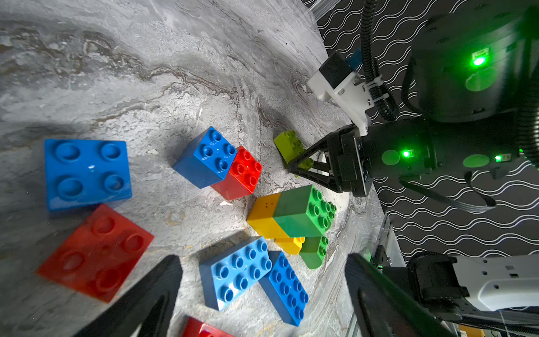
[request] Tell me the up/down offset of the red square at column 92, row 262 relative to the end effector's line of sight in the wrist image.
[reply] 10 millimetres up.
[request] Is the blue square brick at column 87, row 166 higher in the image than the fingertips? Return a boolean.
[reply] True.
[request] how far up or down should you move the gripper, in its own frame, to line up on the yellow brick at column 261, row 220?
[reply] 52 millimetres down.
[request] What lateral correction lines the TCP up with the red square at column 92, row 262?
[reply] 79 millimetres to the left.
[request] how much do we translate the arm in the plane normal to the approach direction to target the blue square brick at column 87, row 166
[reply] 89 millimetres to the left, 43 millimetres up.
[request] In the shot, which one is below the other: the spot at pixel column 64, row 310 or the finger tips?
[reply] The spot at pixel column 64, row 310.
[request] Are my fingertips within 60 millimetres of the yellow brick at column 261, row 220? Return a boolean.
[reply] False
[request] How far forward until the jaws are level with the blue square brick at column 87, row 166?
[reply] 20 millimetres.
